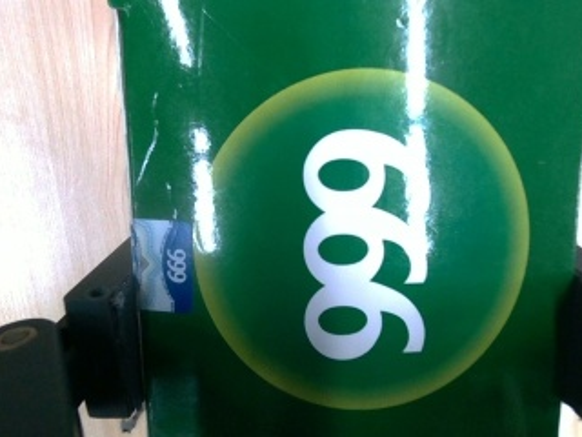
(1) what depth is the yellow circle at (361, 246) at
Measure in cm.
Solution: Approximately 6.9 centimeters
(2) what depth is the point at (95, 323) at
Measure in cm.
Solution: Approximately 6.7 centimeters
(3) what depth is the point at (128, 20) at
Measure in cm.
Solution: Approximately 6.5 centimeters
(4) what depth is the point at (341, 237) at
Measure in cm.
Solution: Approximately 6.9 centimeters
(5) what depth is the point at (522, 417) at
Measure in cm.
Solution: Approximately 7.5 centimeters
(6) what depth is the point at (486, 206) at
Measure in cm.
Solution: Approximately 6.8 centimeters
